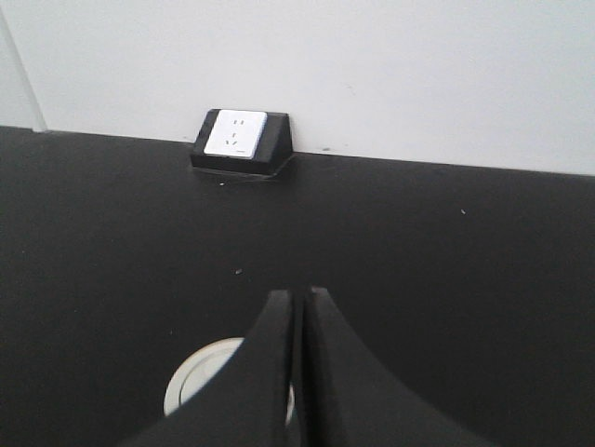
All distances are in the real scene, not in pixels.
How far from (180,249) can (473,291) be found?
1.116ft

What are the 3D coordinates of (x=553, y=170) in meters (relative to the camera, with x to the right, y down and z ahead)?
(0.354, -0.052, 0.634)

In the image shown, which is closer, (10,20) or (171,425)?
(171,425)

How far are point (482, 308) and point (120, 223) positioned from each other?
0.47 m

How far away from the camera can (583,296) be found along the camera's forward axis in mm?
434

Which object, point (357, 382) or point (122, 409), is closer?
point (357, 382)

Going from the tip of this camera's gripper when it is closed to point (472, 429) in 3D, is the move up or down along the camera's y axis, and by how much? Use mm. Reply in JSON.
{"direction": "down", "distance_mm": 131}

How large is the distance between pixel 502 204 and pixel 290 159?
0.33 meters

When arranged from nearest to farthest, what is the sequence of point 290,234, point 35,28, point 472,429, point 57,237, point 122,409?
point 472,429
point 122,409
point 290,234
point 57,237
point 35,28

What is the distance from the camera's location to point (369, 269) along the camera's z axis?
1.635 ft

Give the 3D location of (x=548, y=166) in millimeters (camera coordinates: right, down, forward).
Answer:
(346, -58, 634)

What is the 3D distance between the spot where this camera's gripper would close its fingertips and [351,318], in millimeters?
333

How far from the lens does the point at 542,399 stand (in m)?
0.35

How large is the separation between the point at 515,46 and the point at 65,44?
2.446ft

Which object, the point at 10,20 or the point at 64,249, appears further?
the point at 10,20

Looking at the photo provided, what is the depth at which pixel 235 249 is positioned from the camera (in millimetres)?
558

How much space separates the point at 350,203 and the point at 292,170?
137mm

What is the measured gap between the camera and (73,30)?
814 millimetres

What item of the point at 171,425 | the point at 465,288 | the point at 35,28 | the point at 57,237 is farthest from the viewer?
the point at 35,28

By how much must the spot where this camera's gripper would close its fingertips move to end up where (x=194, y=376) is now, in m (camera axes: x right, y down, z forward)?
(-0.065, 0.079, 0.177)

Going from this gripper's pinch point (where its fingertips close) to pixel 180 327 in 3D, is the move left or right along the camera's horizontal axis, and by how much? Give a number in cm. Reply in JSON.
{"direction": "left", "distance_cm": 11.4}

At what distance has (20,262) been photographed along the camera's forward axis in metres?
0.58

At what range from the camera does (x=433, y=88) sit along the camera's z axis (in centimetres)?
63.6

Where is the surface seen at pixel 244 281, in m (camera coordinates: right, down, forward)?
(-0.057, 0.081, 0.504)

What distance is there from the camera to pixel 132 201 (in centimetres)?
68.5

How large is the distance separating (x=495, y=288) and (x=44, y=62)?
877mm

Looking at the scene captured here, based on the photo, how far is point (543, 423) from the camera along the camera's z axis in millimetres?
335
